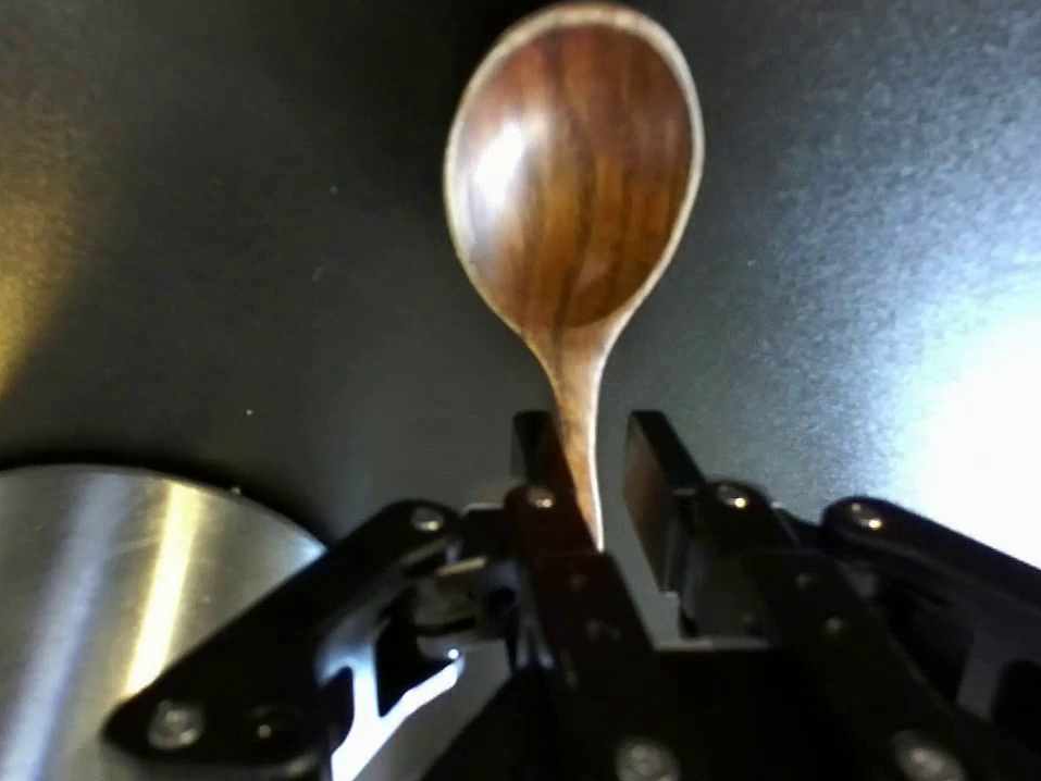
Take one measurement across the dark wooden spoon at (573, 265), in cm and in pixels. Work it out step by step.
True span: about 3.7 cm
Endpoints: (449, 231), (654, 287)
Span in pixels = sqrt((654 - 449)^2 + (287 - 231)^2) = 213 px
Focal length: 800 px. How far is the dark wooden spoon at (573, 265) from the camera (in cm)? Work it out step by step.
Distance from the camera = focal length * true span / span in pixels = 800 * 3.7 / 213 = 13.9 cm
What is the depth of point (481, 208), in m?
0.134
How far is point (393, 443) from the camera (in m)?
0.198
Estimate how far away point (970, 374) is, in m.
0.182
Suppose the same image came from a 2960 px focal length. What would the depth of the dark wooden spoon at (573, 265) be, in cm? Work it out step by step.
Distance from the camera = focal length * true span / span in pixels = 2960 * 3.7 / 213 = 51.4 cm
